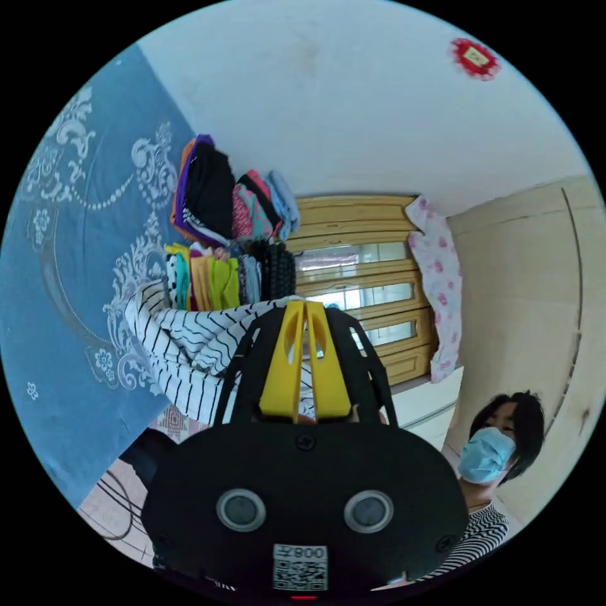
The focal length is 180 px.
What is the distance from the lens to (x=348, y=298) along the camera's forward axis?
1842 mm

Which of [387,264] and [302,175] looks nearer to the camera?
[302,175]

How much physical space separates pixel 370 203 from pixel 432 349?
197.9cm

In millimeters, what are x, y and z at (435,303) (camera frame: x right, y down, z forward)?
(1562, -56, 1796)

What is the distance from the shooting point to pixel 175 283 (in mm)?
549

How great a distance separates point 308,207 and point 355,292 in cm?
102.4

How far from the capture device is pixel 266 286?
3.457 feet

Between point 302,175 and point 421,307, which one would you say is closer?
point 302,175

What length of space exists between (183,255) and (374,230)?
182.8cm

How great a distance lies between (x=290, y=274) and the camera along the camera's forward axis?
1.032 m

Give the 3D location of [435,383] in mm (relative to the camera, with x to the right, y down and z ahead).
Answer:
(1757, 1018, 1900)

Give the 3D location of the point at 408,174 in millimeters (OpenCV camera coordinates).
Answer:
(993, -1302, 1254)

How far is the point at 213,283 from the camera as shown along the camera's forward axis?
591 mm

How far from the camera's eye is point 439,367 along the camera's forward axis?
1.866m

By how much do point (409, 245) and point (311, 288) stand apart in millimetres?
1258

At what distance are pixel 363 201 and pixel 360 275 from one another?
0.843 metres

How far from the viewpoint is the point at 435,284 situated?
5.908 ft

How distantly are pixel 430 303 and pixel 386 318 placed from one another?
0.589 meters

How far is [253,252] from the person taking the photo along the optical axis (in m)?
1.106

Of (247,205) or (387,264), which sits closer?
(247,205)

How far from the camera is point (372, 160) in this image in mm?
1109
